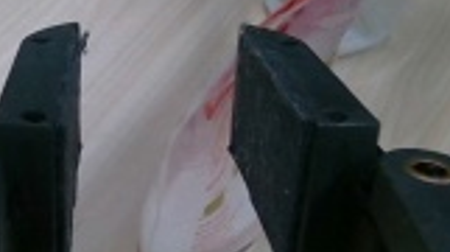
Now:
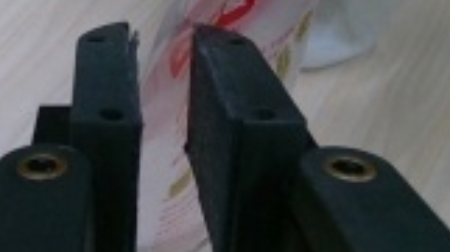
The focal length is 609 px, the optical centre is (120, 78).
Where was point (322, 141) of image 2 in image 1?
hidden
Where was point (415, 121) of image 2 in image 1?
[423, 106]
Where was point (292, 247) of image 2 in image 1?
on the gripper
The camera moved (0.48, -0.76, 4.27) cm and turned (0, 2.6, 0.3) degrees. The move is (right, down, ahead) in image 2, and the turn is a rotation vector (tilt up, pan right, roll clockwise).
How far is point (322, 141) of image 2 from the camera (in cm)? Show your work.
Same point in image 1: hidden, so can't triangulate
Depth ≈ 32.2 cm
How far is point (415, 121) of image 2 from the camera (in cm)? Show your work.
Same point in image 1: (423, 106)
Lens distortion: small
Corrected for the turn = (423, 106) rotated by (0, -2.6, -0.3) degrees = (389, 104)
Disparity in x = 389 - 415 = -26 px
Pixels from centre = 389 - 120 = 269 px
Depth = (focal length * move right - pixels from centre * move ahead) / disparity = (609 * 0.48 - 269 * 4.27) / (-26) = (292.32 - 1148.63) / (-26) = -856.31 / (-26) = 32.9 cm
